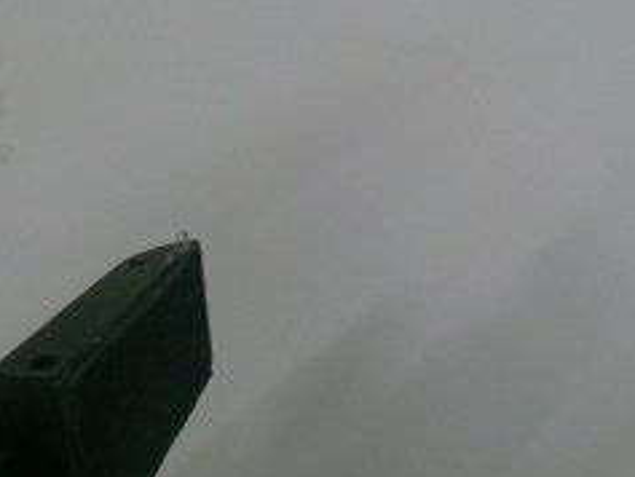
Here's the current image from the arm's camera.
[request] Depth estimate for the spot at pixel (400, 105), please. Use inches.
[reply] 6.5 in
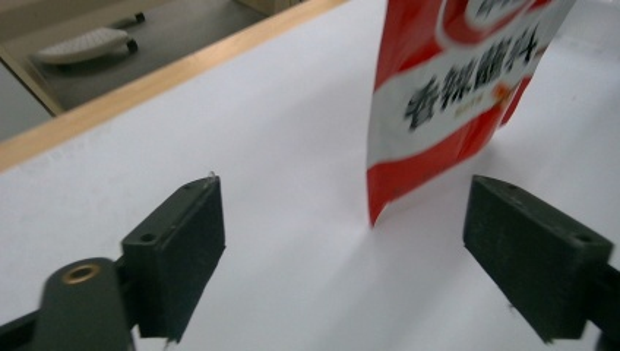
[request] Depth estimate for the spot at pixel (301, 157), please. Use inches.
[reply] 11.4 in
